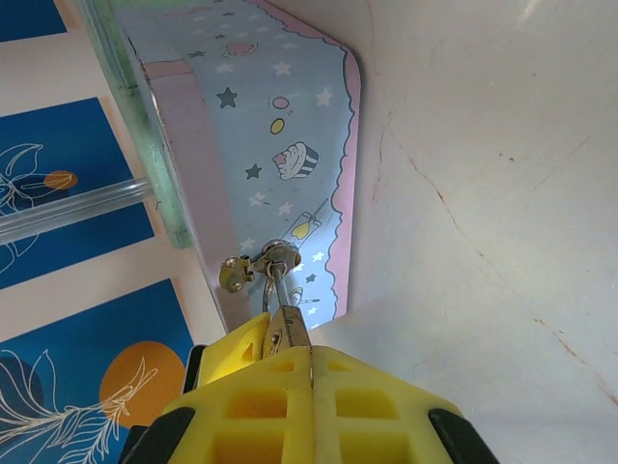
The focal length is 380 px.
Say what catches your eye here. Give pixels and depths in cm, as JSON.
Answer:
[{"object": "pastel cartoon tin", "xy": [279, 146], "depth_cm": 14.2}, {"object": "brass padlock", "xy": [293, 327], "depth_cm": 13.3}, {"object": "metal hasp", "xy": [276, 257], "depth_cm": 17.2}]

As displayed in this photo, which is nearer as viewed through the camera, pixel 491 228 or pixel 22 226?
pixel 491 228

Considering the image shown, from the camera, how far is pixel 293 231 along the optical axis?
17.4cm

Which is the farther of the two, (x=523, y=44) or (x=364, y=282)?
(x=364, y=282)

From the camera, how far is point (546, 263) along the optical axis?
99mm

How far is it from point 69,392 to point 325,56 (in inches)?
31.91

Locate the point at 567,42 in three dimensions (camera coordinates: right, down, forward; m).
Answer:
(0.053, -0.038, 0.076)

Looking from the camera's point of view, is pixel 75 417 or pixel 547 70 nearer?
pixel 547 70

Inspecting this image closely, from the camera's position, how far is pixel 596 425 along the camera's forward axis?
0.102 meters

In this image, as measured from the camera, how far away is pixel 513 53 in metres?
0.087

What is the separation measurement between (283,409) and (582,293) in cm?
7.7

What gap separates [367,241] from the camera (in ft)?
0.619

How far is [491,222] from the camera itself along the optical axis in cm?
11.1

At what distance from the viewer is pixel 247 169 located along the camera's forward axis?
0.142 m

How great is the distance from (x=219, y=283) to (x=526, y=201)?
126 mm

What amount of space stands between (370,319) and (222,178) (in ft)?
0.414

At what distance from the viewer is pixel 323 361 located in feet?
0.271

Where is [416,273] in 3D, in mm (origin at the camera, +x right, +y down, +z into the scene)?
(46, 17, 158)
